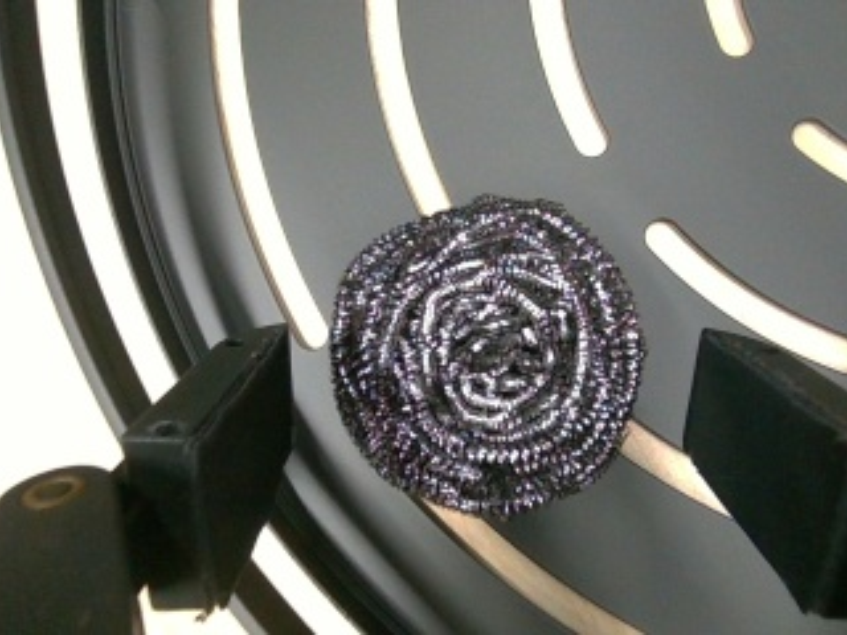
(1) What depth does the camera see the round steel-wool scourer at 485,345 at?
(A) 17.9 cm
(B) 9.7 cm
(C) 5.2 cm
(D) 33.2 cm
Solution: (B) 9.7 cm
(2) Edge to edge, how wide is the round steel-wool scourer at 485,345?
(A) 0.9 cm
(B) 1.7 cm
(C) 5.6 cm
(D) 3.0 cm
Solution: (C) 5.6 cm
